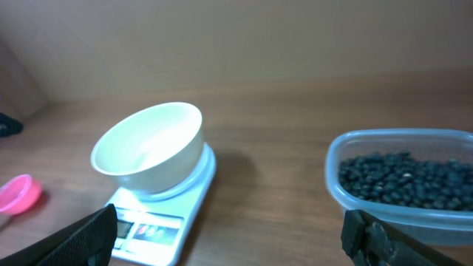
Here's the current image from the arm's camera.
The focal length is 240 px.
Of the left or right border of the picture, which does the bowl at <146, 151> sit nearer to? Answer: left
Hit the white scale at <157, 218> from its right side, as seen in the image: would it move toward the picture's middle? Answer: no
